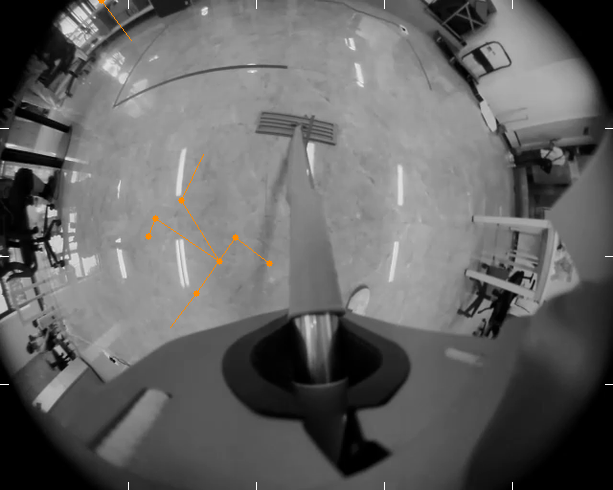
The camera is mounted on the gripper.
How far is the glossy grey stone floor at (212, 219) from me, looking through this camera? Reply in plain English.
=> Maybe 50 centimetres.
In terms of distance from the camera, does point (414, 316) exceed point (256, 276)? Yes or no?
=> yes
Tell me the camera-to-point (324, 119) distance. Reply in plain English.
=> 51 centimetres, roughly.
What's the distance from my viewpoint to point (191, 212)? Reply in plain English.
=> Around 48 centimetres.
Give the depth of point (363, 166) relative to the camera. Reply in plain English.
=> It's roughly 57 centimetres from the lens.
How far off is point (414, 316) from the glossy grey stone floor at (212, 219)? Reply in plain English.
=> I'd say 132 centimetres.
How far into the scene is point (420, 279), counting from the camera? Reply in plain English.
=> Approximately 76 centimetres.
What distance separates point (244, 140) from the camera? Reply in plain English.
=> Around 47 centimetres.
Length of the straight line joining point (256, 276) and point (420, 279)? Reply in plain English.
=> ~95 centimetres
